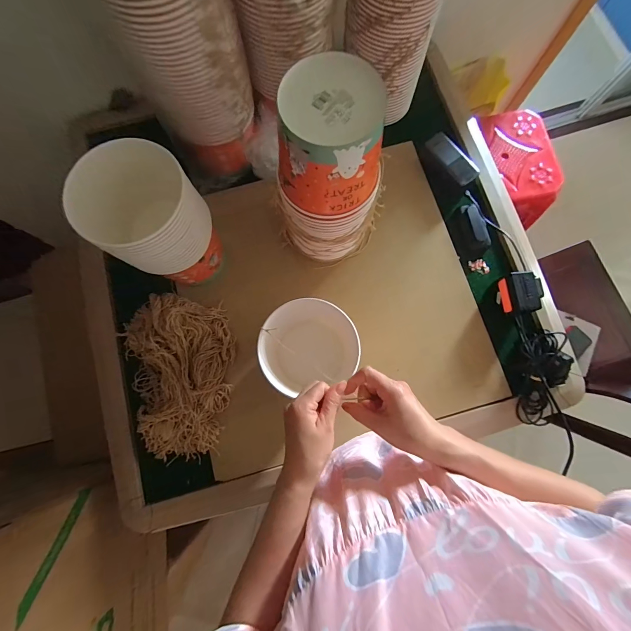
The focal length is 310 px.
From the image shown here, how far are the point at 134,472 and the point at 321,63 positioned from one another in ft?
2.39

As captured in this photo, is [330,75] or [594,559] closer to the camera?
[594,559]

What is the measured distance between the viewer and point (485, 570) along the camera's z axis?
0.751ft

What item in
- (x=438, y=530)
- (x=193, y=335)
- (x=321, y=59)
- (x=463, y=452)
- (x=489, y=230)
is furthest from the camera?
(x=489, y=230)

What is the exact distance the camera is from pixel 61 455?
0.87 metres

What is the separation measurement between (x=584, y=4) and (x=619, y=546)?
146.4cm

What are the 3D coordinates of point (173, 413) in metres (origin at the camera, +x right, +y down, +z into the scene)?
(-0.258, 0.178, 0.561)

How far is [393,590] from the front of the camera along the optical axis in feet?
0.78

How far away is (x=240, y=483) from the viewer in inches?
23.67

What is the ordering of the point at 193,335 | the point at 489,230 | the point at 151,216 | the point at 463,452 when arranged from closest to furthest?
the point at 463,452 → the point at 151,216 → the point at 193,335 → the point at 489,230

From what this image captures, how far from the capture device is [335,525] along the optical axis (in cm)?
31.5

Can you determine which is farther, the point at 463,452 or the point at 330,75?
the point at 330,75

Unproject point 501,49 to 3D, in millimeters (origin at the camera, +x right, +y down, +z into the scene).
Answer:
(693, -992, 1149)

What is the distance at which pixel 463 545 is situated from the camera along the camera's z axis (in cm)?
25.2

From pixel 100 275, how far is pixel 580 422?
115.6 centimetres

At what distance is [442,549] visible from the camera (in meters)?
0.26

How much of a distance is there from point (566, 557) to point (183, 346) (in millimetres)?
585

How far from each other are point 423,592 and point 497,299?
0.56 m

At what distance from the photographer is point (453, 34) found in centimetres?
120.4

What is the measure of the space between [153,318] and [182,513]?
1.215 ft

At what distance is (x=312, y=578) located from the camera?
269mm

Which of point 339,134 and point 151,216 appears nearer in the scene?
point 339,134

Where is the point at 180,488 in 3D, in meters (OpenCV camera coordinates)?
(-0.260, 0.331, 0.590)
